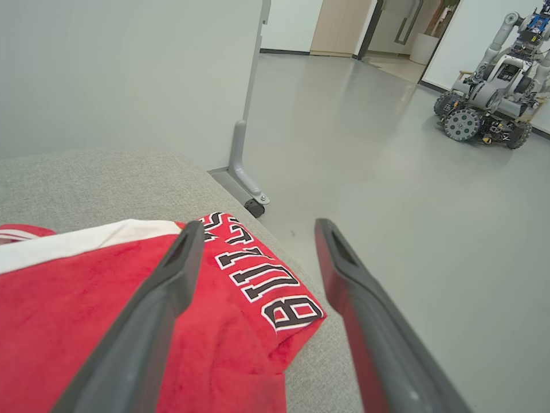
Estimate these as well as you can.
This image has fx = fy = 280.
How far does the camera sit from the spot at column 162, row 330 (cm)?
6.9 centimeters.
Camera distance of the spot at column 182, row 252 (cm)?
8.9 centimeters.
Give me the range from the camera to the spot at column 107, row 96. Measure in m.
0.570 meters.
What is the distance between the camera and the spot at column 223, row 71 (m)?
0.719 meters.
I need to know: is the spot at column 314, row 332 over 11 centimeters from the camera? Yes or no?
Yes.
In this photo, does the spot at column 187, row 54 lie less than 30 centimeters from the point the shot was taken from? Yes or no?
No.
